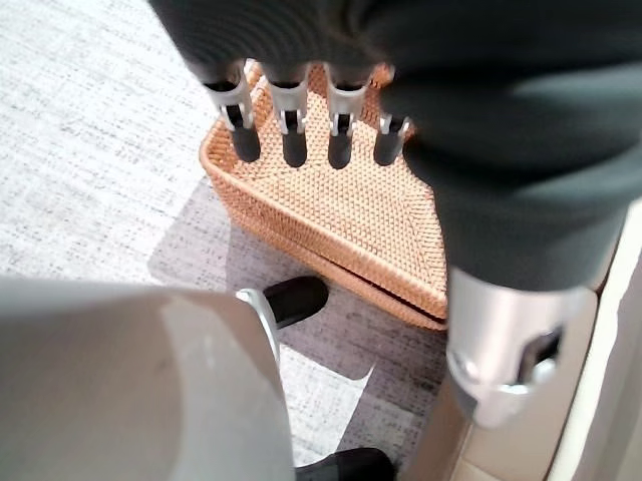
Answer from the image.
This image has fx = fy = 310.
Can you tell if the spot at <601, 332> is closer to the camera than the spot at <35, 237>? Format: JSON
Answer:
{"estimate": true}
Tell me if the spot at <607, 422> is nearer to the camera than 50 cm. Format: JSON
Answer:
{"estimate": true}
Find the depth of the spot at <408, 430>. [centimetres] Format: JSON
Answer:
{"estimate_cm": 51.9}
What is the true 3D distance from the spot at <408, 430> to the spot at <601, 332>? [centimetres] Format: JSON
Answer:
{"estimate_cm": 32.7}
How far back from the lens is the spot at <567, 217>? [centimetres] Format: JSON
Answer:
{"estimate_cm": 6.0}
